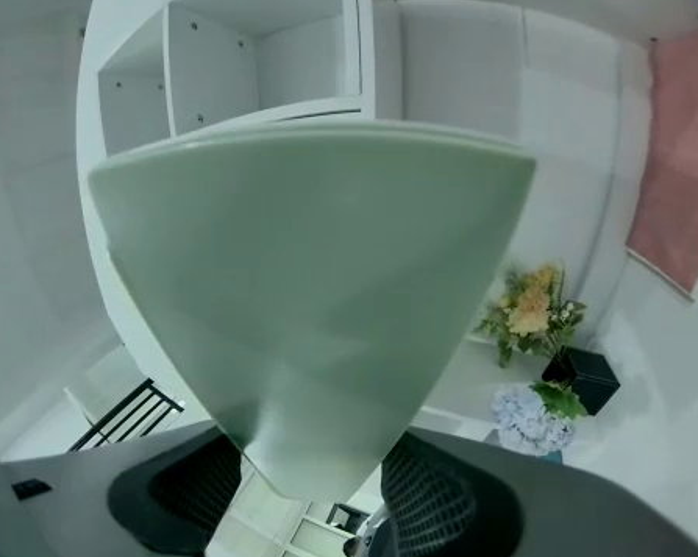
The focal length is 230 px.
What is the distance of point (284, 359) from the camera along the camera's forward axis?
44 mm

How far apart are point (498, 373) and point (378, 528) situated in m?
0.73

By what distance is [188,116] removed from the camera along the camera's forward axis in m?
0.31

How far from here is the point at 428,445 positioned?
0.201ft

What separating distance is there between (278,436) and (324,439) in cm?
1.4

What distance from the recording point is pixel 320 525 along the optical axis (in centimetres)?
384.6

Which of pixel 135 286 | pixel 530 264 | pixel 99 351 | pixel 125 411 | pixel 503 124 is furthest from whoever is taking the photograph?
pixel 99 351

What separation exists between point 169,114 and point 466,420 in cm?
69.2

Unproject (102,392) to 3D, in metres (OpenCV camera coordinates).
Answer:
(-3.771, 1.646, 2.213)

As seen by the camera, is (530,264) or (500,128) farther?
(530,264)

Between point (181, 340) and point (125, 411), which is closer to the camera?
point (181, 340)

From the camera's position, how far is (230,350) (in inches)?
1.62

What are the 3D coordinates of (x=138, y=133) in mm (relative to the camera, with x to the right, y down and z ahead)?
(-507, -393, 423)

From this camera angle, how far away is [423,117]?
1.320 ft

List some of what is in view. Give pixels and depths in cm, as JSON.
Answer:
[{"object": "white shelf", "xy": [263, 113], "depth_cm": 25.3}]

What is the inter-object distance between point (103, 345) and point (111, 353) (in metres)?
0.29

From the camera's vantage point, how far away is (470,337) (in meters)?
0.53

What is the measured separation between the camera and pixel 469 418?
1.091 feet
